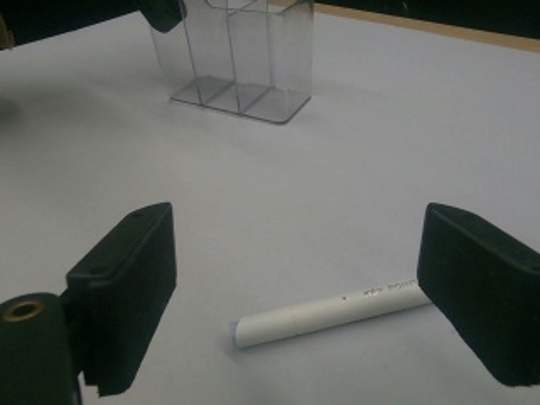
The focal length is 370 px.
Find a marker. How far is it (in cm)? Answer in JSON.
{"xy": [331, 313], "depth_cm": 15.9}
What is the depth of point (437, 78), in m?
0.341
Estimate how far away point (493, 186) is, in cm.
22.6
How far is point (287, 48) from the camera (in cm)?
27.6
